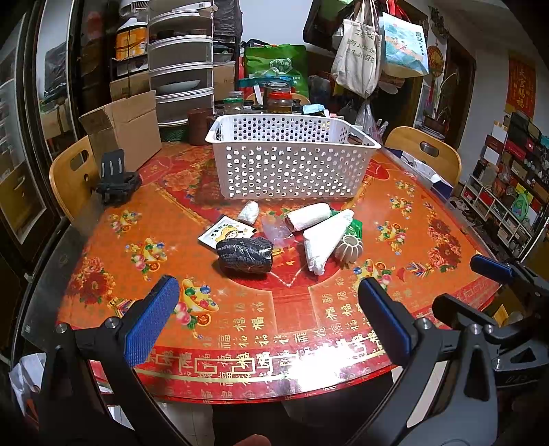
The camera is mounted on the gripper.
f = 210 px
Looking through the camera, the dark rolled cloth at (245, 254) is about 28.5 cm away.
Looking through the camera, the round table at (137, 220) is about 38.9 cm away.
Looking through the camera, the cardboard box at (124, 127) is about 45.1 cm away.
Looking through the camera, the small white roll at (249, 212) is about 37.8 cm away.
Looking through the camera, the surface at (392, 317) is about 7.2 cm away.
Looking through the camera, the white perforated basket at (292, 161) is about 37.2 cm away.
